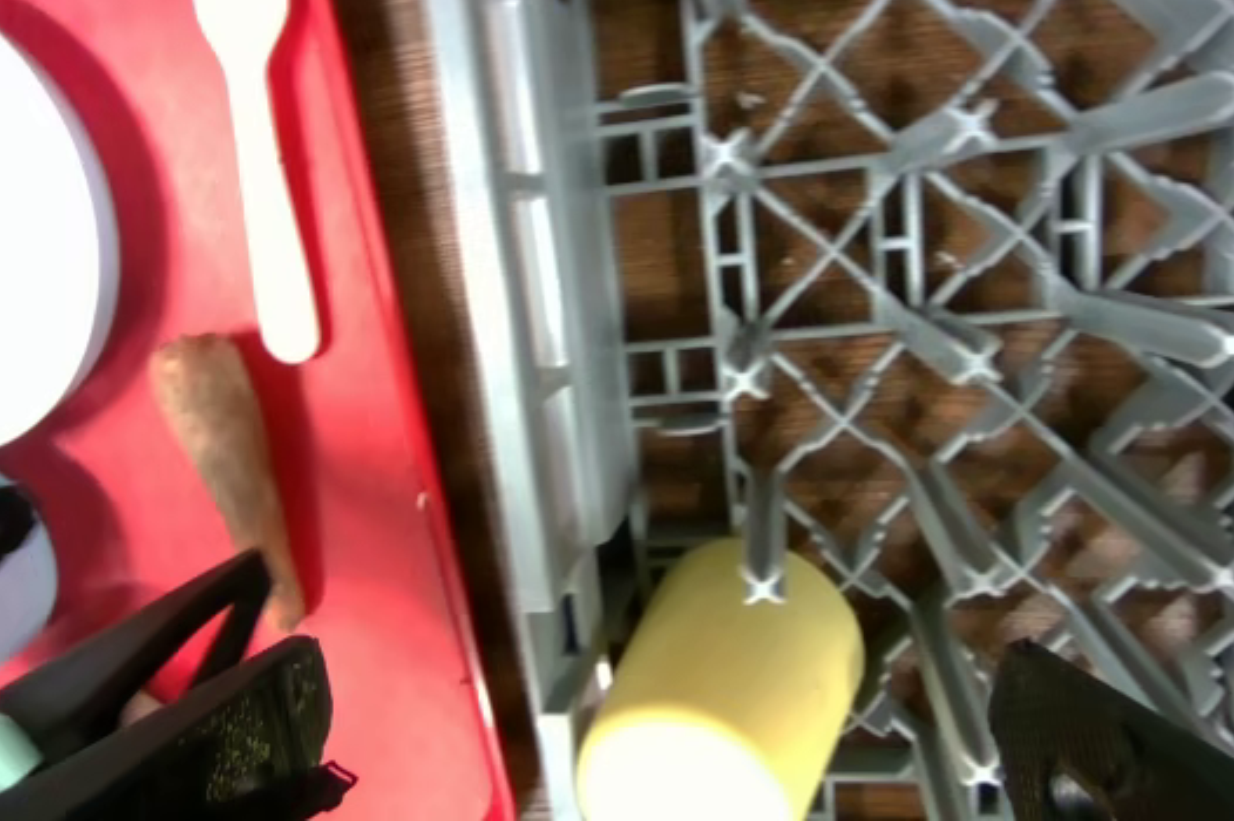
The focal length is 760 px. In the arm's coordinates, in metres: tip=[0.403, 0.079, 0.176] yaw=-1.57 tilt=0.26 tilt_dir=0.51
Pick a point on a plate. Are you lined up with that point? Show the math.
Plate: at (17, 231)
Spot straight below the gripper: (724, 400)
Error right in the picture ≈ -0.282 m
Error up in the picture ≈ 0.055 m
Picture right, in the arm's axes = (cos(yaw), sin(yaw)) = (cos(-1.57), sin(-1.57)) = (0.001, -1.000)
Picture up, in the arm's axes = (-sin(yaw), cos(yaw)) = (1.000, 0.001)
Move = error right × picture right + error up × picture up = -0.282 × (0.001, -1.000) + 0.055 × (1.000, 0.001) = (0.055, 0.282) m
New position = tip + move = (0.403, 0.079) + (0.055, 0.282) = (0.458, 0.361) m
Distance to move = √(0.055² + 0.282²) = 0.287 m
Lined up (within 0.02 m)? 0.287 ≥ 0.02, so no
